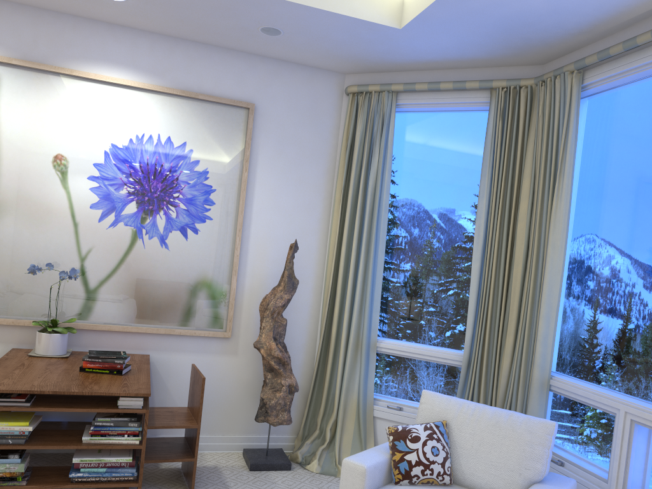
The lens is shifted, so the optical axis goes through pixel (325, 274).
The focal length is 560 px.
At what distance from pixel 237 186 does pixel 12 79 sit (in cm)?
135

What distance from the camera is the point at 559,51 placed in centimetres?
295

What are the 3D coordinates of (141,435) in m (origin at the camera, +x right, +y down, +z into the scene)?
(-0.85, 0.74, 2.60)

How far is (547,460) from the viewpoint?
236cm

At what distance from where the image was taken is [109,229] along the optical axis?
10.8ft

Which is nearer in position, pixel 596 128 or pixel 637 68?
pixel 637 68

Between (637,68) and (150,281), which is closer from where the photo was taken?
(637,68)

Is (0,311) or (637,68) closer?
(637,68)

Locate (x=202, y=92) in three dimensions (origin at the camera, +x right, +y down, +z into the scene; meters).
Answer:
(-0.75, -1.11, 3.42)

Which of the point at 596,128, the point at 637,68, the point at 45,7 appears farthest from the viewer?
the point at 45,7

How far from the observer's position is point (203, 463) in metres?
3.35

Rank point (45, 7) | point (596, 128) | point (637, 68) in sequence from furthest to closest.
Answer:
point (45, 7), point (596, 128), point (637, 68)

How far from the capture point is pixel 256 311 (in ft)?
11.8

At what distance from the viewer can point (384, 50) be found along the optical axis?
10.5 ft

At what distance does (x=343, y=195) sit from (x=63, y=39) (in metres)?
1.83

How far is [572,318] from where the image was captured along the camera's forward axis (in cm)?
287

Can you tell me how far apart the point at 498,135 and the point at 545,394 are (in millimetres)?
1453

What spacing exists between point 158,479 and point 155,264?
1.22 metres

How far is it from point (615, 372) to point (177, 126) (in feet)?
8.87

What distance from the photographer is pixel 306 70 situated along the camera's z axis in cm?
360

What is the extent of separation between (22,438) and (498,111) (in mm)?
2913

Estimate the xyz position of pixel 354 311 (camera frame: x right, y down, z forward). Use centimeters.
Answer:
(18, 23, 353)

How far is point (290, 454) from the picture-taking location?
354 centimetres
